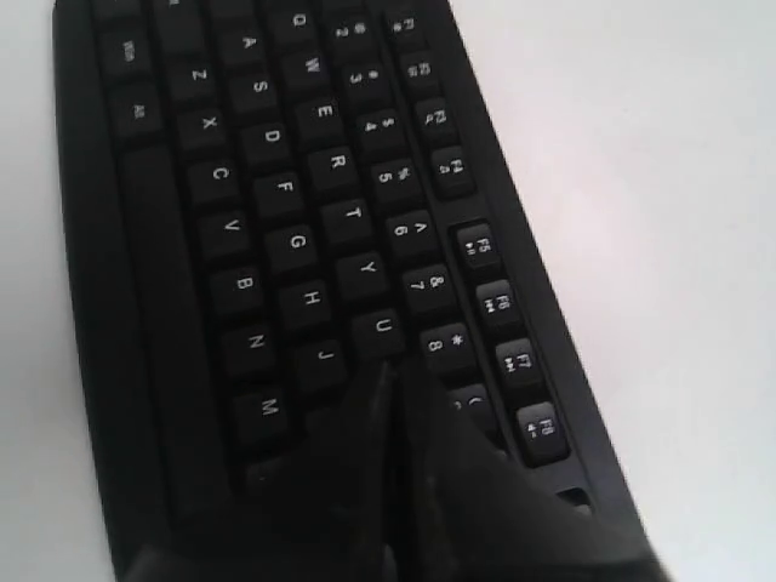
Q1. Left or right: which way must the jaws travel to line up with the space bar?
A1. left

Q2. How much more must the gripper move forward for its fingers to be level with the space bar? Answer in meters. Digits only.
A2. 0.057

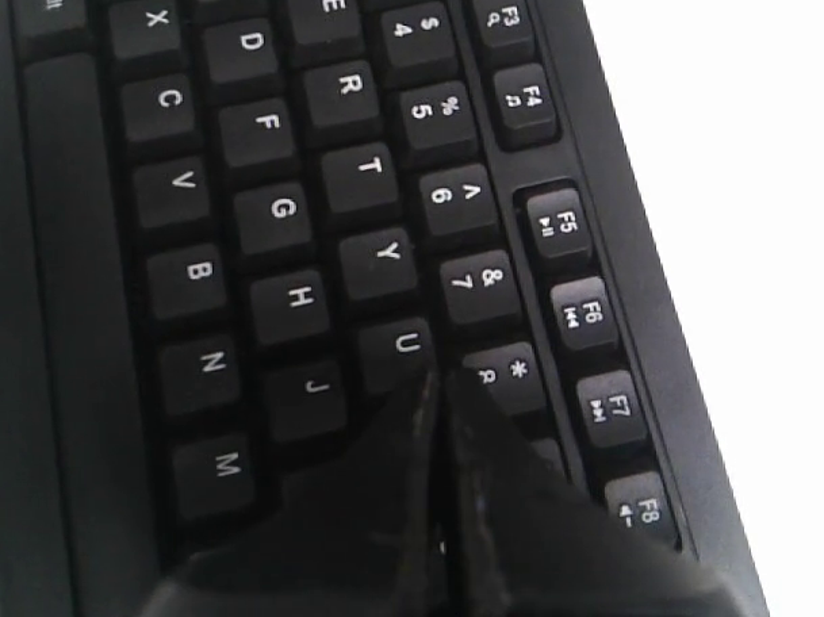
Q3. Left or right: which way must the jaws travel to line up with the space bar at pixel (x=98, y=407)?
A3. left

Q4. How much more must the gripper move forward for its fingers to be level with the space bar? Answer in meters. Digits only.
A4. 0.011

